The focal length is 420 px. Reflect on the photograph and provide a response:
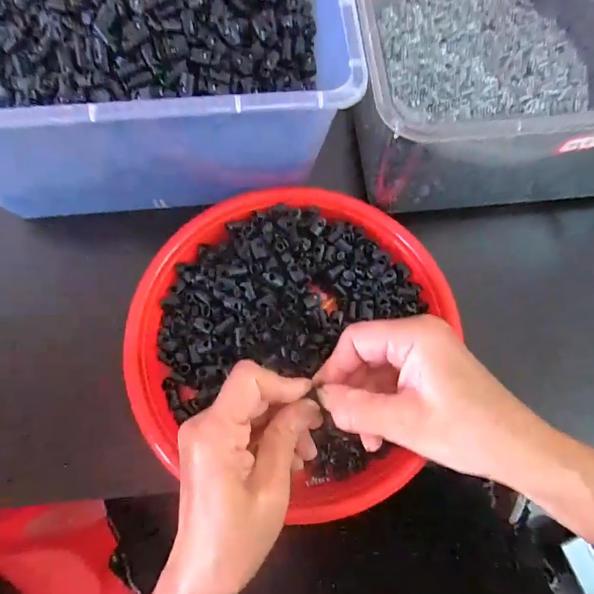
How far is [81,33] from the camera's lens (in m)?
0.299

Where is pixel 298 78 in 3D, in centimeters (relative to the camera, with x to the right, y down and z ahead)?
(0.1, -16.2, 31.6)

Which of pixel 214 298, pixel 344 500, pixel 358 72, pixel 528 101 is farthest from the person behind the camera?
pixel 528 101

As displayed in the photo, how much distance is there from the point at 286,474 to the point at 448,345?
0.113 m

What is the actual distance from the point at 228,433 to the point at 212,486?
0.026 meters

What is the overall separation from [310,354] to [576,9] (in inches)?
16.03

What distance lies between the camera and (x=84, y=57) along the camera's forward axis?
0.981 ft

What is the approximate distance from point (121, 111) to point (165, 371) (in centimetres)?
18.3

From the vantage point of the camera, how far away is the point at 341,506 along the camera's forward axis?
0.930 feet

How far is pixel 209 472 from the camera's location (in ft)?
0.702

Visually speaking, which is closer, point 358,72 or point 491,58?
point 358,72

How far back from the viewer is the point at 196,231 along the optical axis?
34.0 centimetres

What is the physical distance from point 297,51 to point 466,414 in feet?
0.902

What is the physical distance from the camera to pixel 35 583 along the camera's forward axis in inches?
24.08

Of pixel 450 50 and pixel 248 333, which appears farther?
pixel 450 50

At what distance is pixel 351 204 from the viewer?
1.153 feet

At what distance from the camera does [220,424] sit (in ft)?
0.721

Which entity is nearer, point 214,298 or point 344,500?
point 344,500

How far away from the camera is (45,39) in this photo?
0.323m

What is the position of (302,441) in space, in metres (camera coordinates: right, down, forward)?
(0.003, 0.087, 0.256)

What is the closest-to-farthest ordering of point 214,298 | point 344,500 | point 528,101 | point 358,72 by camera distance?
point 358,72 < point 344,500 < point 214,298 < point 528,101

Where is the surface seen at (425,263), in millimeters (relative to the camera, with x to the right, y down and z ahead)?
(100, -26, 331)

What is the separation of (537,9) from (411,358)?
40.4cm
